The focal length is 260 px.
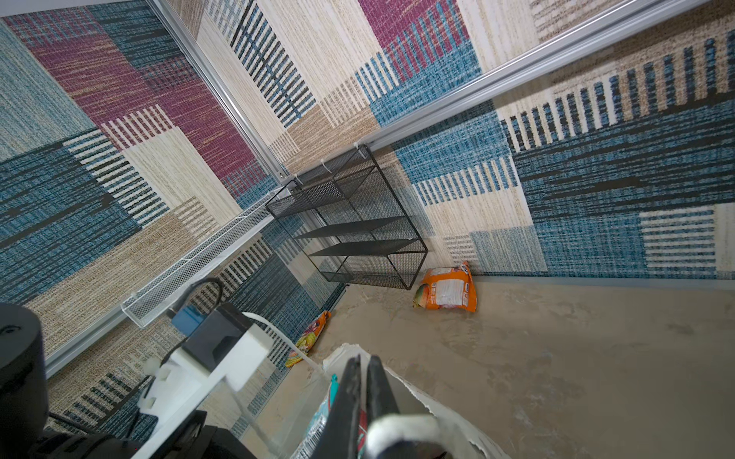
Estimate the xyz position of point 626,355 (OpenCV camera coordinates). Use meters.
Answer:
(0.366, 0.168, 0.359)

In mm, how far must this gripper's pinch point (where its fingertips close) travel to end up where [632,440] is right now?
414

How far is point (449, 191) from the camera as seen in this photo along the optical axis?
0.56m

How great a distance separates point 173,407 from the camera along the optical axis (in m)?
0.16

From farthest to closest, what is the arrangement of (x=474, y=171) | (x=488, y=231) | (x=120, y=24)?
(x=120, y=24)
(x=488, y=231)
(x=474, y=171)

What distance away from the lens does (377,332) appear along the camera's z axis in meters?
0.66

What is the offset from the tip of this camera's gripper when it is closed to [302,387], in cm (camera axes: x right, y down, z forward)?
(-15.2, 32.9, 55.6)

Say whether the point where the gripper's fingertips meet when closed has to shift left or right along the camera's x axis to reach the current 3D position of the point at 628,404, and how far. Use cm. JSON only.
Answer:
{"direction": "right", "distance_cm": 33.1}

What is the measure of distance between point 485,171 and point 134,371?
0.85 meters

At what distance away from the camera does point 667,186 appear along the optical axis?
0.36m

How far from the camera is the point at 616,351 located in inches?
14.52

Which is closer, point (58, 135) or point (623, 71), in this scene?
point (623, 71)

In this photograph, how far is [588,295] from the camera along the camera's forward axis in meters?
0.45

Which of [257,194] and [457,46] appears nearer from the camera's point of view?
[457,46]

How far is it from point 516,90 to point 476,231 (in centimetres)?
28.1

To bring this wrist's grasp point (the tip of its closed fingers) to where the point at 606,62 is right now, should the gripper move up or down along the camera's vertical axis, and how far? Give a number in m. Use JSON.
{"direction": "up", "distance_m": 0.245}

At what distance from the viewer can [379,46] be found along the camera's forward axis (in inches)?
17.84

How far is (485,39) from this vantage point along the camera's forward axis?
1.220 feet

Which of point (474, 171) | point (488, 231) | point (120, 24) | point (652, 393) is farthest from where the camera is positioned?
point (120, 24)

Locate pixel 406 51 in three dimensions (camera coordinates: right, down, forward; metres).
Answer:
(0.073, -0.277, 0.435)

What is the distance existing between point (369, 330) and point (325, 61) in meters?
0.60

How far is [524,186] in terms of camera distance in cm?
47.3

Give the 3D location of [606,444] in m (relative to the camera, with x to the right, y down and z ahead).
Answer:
(0.288, 0.242, 0.305)

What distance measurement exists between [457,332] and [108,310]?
743 mm

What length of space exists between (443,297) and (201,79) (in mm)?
849

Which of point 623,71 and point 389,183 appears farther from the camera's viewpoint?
point 389,183

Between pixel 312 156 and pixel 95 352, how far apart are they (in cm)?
62.8
